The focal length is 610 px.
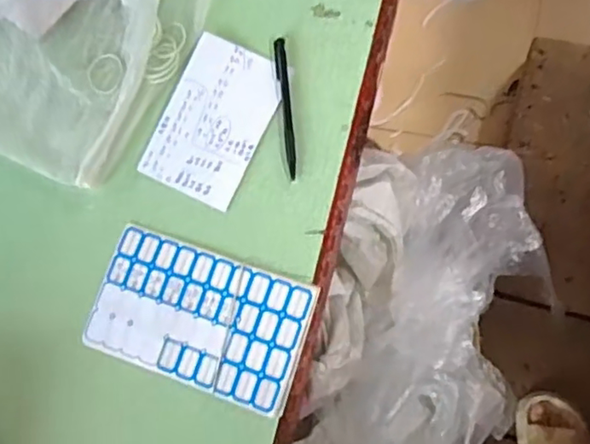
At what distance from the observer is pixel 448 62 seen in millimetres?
1282

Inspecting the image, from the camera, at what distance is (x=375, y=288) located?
752 mm

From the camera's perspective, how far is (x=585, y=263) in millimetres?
1123

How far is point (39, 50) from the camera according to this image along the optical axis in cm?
62.5

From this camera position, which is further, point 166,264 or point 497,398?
point 497,398

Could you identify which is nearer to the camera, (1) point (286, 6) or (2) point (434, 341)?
(1) point (286, 6)

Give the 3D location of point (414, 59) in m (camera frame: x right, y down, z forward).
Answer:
(0.254, -0.345, 1.291)

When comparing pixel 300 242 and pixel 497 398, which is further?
pixel 497 398

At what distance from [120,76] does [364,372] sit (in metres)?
0.439

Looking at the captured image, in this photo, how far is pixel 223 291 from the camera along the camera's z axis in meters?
0.567

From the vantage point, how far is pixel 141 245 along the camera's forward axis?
0.589m

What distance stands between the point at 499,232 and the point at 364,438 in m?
0.301

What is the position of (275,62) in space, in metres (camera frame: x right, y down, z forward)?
(-0.019, -0.155, 0.594)

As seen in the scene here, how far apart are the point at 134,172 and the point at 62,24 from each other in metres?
0.176

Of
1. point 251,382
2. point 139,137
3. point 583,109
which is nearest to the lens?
point 251,382

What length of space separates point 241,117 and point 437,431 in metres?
0.427

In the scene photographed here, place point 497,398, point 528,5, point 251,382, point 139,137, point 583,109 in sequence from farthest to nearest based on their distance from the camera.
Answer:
1. point 528,5
2. point 583,109
3. point 497,398
4. point 139,137
5. point 251,382

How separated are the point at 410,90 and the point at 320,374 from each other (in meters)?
0.864

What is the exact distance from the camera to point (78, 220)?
1.964 feet

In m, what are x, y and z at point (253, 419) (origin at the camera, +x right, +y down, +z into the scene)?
(-0.037, 0.176, 0.542)

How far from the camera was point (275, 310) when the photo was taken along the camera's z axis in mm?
556

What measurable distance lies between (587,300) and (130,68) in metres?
0.920

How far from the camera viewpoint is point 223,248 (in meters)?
0.579
